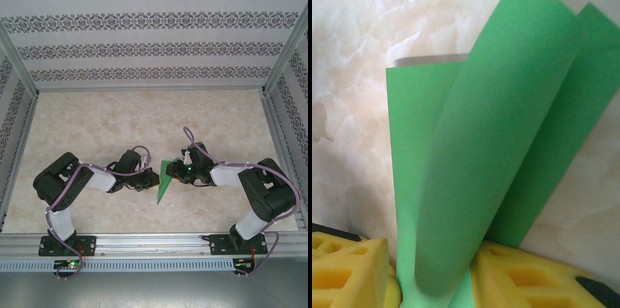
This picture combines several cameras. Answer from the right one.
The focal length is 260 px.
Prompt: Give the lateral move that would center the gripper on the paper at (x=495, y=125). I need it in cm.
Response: right by 1.4

